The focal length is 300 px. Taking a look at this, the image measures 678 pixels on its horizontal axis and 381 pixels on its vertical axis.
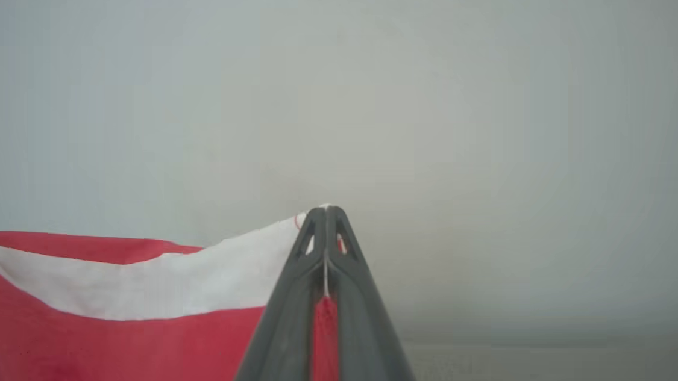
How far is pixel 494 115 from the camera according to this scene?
33.4cm

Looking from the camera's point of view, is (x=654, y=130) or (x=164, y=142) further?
(x=164, y=142)

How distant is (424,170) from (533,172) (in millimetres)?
123

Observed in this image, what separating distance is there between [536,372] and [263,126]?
0.42 metres

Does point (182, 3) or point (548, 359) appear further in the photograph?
point (182, 3)

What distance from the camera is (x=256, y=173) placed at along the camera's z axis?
435 millimetres

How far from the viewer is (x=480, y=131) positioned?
1.126ft

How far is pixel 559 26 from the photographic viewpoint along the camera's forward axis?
28.9 centimetres

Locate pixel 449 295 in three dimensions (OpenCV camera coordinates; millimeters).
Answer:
(168, 160, 439)

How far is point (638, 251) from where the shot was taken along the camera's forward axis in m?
0.35

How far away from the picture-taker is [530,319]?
0.42 meters

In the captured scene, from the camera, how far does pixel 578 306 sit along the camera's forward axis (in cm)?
39.8

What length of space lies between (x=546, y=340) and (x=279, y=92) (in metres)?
0.53

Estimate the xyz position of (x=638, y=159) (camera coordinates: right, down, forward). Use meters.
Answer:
(0.327, -0.035, 0.315)

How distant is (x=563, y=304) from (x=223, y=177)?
527 millimetres

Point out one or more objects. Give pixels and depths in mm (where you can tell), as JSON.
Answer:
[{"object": "pale wall", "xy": [434, 89], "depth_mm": 337}, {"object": "garment", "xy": [102, 319]}]

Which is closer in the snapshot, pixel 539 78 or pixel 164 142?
pixel 539 78

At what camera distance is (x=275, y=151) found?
0.41 meters
